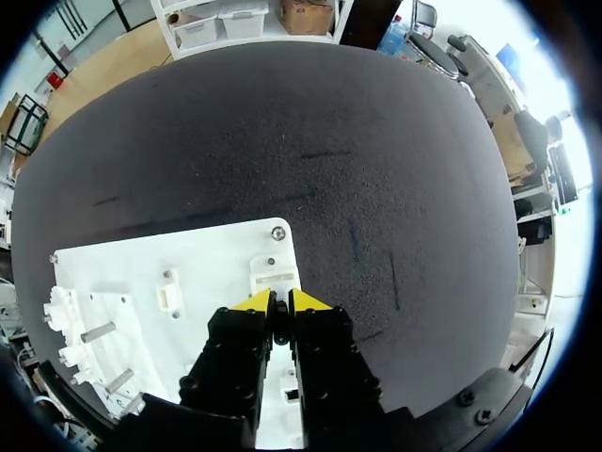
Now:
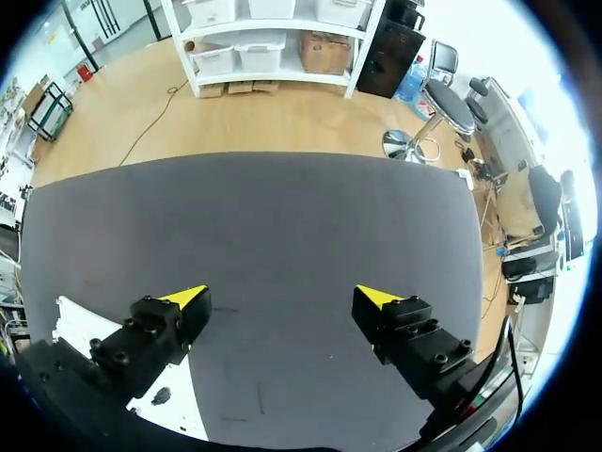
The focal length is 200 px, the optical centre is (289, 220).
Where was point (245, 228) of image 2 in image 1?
[327, 82]
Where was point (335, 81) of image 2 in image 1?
[319, 40]
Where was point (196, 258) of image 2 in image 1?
[280, 105]
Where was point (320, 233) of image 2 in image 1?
[389, 92]
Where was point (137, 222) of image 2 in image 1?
[186, 94]
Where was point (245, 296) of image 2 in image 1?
[348, 135]
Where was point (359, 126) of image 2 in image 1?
hidden
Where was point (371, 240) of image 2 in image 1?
[425, 105]
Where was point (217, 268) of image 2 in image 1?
[309, 112]
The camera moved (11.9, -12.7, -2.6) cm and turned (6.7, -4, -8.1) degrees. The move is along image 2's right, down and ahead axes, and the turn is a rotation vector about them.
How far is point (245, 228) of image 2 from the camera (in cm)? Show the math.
Match in image 1: (327, 82)
Lens distortion: too large to triangulate
Depth by eye ≈ 21.0 cm
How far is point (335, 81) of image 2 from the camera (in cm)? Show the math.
Match in image 1: (319, 40)
Lens distortion: too large to triangulate
Depth by eye ≈ 100.7 cm
